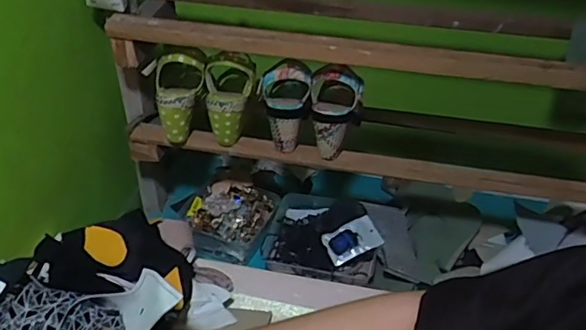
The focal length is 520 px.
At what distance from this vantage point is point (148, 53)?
0.805m

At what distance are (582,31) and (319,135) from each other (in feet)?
1.363

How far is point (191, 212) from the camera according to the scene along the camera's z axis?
101.6 centimetres

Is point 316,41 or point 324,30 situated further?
point 324,30

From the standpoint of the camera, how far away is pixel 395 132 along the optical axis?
99.4 cm

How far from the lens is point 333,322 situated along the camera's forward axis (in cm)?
46.3

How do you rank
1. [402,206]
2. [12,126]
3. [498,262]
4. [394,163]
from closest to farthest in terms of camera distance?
[12,126] < [394,163] < [498,262] < [402,206]

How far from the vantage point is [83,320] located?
0.562 m

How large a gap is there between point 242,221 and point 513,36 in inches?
22.26

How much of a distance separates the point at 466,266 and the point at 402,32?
0.439 metres

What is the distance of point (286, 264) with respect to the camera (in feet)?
2.981

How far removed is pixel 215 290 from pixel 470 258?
507 millimetres

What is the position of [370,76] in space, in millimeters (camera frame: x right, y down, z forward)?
(134, -154, 906)

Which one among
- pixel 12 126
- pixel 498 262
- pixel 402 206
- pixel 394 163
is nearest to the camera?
pixel 12 126

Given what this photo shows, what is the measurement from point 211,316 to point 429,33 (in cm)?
55.6

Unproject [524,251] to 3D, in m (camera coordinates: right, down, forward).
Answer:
(0.400, 0.150, 0.907)

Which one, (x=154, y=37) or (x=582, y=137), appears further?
(x=582, y=137)

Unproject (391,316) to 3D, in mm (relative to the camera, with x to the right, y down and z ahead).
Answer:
(83, 127, 441)

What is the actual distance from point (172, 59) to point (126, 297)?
0.388 metres

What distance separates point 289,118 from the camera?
31.47 inches

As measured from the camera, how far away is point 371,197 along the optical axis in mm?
1193

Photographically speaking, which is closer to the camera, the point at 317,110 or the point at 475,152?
the point at 317,110

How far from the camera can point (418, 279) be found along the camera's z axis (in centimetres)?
93.0
